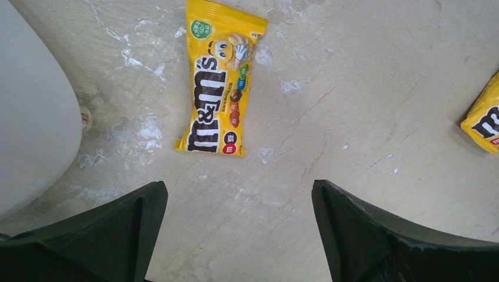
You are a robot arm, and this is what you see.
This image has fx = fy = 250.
If rows were numbered upward starting from the bottom edge, which of the green round badge or the cut-off packet seen at [483, 120] would be in a higher-numbered row? the green round badge
To push the cut-off packet seen at [483, 120] toward the green round badge, which side of the cut-off packet seen at [483, 120] does my hand go on, right or left, from the camera's view? right
If a pointer moved straight across the picture from right to left, would it pass the green round badge before the cut-off packet seen at [483, 120]? no
